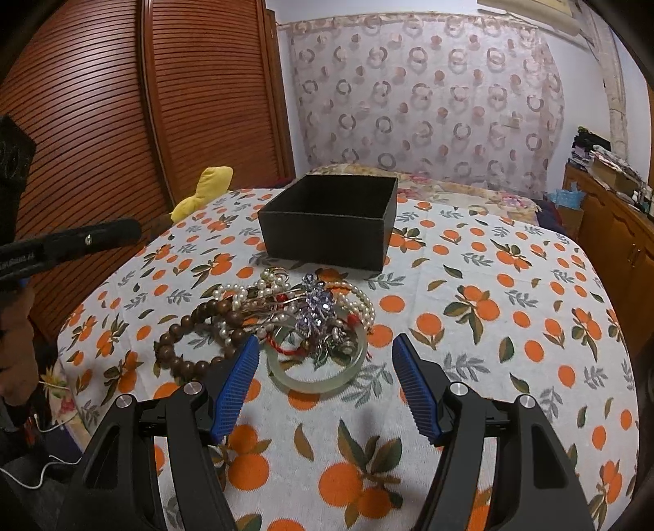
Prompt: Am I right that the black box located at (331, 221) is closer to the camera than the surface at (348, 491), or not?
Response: No

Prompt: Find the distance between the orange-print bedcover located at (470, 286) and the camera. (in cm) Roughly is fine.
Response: 21 cm

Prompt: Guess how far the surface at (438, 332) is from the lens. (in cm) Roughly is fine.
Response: 18 cm

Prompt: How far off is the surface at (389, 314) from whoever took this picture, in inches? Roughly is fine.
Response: 8 in

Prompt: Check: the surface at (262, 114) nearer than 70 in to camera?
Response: Yes

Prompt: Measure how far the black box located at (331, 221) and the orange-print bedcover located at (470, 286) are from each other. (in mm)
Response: 145 mm

